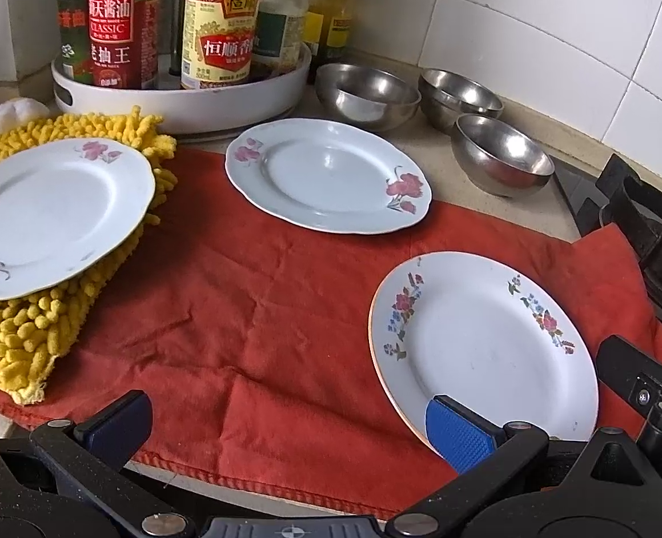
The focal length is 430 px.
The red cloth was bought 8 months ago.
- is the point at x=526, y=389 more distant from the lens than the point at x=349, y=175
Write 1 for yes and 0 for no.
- 0
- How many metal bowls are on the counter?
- Three metal bowls
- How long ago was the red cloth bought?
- 8 months ago
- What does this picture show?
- A kitchen counter with flowered white plates on red and yellow cloths, metal bowls and a round white tray of bottles behind them, and a black gripper with blue pads in the foreground.
